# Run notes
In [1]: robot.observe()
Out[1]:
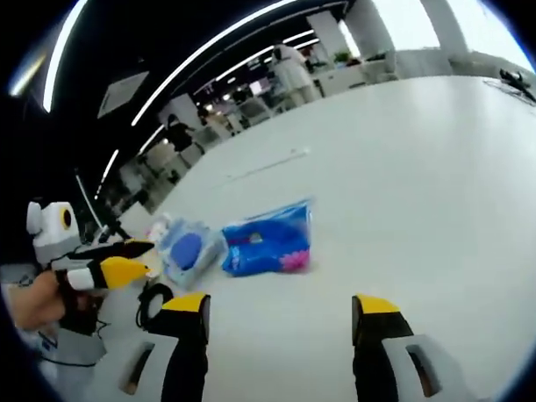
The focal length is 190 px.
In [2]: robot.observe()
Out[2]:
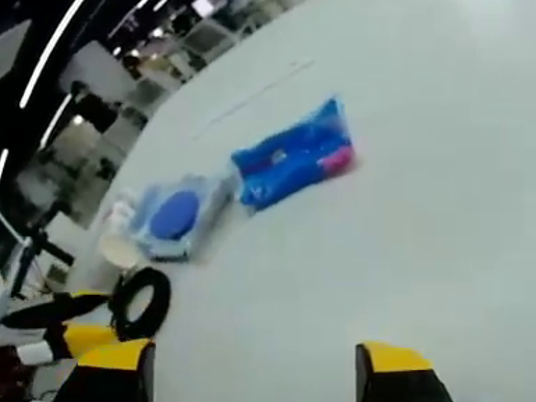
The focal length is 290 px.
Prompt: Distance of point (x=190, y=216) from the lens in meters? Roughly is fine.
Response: 0.36

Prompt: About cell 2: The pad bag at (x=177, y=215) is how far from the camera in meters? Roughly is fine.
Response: 0.38

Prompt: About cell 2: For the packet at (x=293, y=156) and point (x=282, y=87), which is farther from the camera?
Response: point (x=282, y=87)

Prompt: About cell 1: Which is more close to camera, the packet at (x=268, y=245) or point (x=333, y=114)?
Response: packet at (x=268, y=245)

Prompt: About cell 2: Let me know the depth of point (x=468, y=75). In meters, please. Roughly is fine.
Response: 0.22

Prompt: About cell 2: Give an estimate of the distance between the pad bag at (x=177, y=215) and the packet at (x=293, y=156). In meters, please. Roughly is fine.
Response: 0.18

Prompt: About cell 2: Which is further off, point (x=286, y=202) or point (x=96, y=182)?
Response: point (x=96, y=182)

